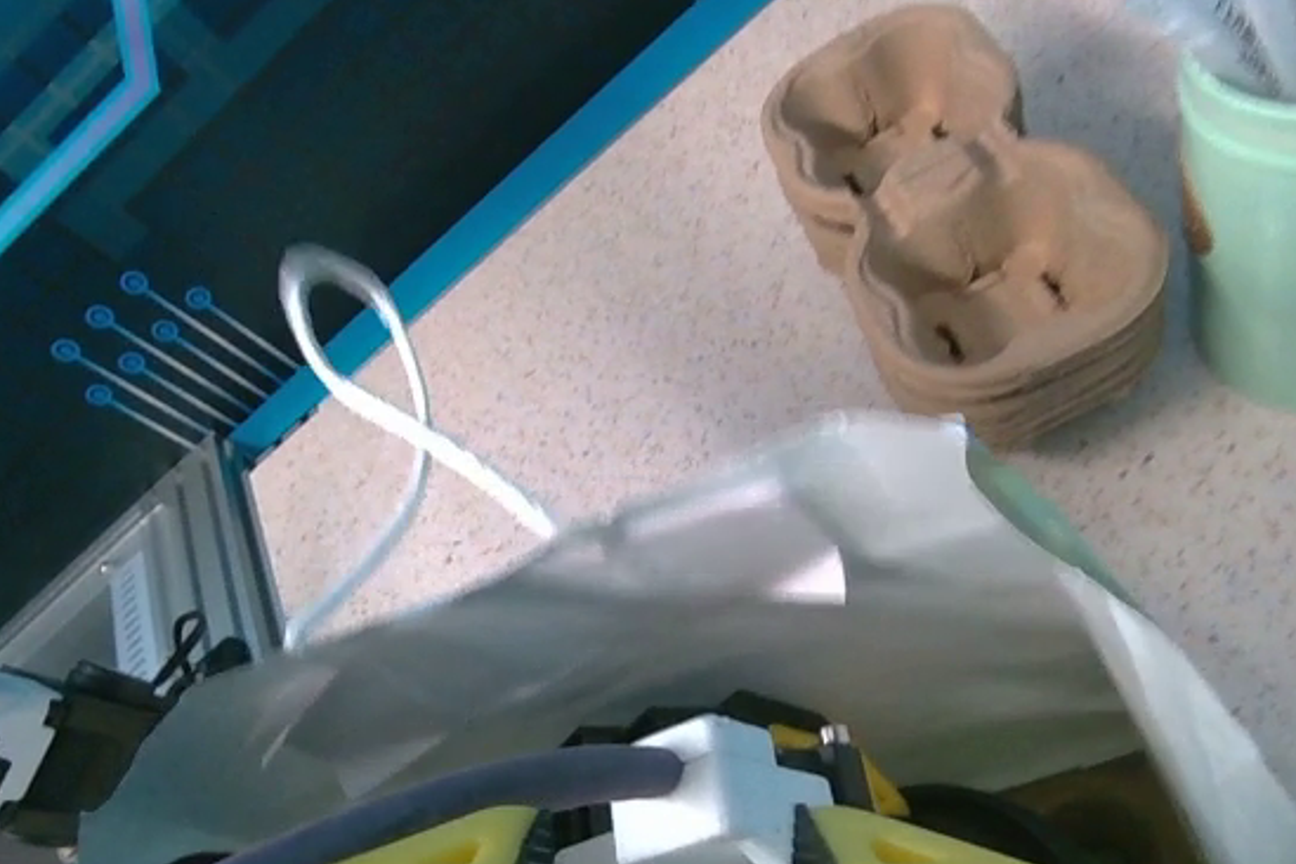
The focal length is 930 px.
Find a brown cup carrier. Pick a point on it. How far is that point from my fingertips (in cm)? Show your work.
Where the fingertips would meet: pixel (671, 851), depth ≈ 9.3 cm
Brown cup carrier: pixel (914, 79), depth ≈ 44.2 cm
Forward = object depth − fingertip depth = 44.2 − 9.3 = 34.9 cm
Right of the fingertips ≈ 12.3 cm
Down from the fingertips ≈ -24.1 cm
Total distance = √(forward² + right² + down²) = √(34.9² + 12.3² + (-24.1)²) = 44.2 cm
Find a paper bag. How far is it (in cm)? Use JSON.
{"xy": [846, 574], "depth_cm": 18.2}
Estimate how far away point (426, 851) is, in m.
0.080
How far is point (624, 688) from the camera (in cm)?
21.2
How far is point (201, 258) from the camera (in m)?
0.665
